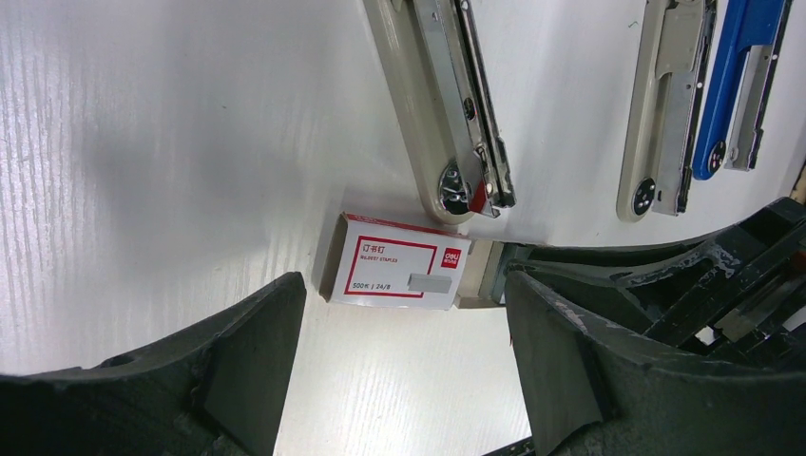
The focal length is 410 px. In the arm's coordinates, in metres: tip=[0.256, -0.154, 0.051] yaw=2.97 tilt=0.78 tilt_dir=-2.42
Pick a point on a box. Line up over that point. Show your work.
Box: at (395, 261)
Going straight down, the gripper lands at: (364, 253)
Gap right in the picture ≈ 0.015 m
Gap up in the picture ≈ -0.006 m
Picture right, in the arm's axes = (cos(yaw), sin(yaw)) = (cos(2.97), sin(2.97)) = (-0.985, 0.171)
Picture up, in the arm's axes = (-sin(yaw), cos(yaw)) = (-0.171, -0.985)
Move = gap right * picture right + gap up * picture up = 0.015 * (-0.985, 0.171) + (-0.006) * (-0.171, -0.985) = (-0.014, 0.008) m
Target = tip + move = (0.256, -0.154) + (-0.014, 0.008) = (0.242, -0.146) m
Distance to move = sqrt((-0.014)^2 + 0.008^2) = 0.016 m
Already lined up (within 0.02 m)? 0.016 < 0.02, so yes
